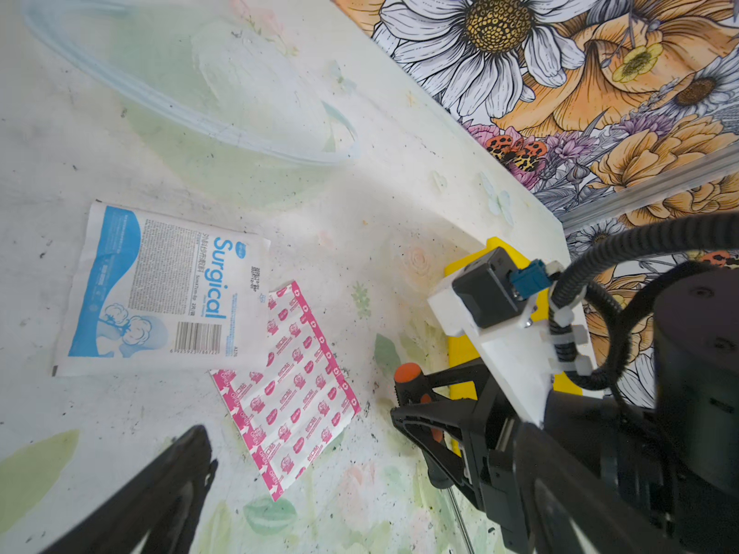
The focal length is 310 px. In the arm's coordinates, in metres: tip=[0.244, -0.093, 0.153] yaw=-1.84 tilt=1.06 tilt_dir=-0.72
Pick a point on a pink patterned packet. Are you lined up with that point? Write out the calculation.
Pink patterned packet: at (291, 402)
Going straight down, the gripper lands at: (220, 436)
Error right in the picture ≈ 0.044 m
Error up in the picture ≈ 0.020 m
Picture right, in the arm's axes = (cos(yaw), sin(yaw)) = (cos(-1.84), sin(-1.84)) = (-0.266, -0.964)
Picture up, in the arm's axes = (-sin(yaw), cos(yaw)) = (0.964, -0.266)
Move = error right × picture right + error up × picture up = 0.044 × (-0.266, -0.964) + 0.020 × (0.964, -0.266) = (0.008, -0.048) m
Goal = tip + move = (0.244, -0.093) + (0.008, -0.048) = (0.252, -0.141) m
Length of the move = √(0.008² + (-0.048)²) = 0.049 m
Lined up (within 0.02 m)? 0.049 ≥ 0.02, so no
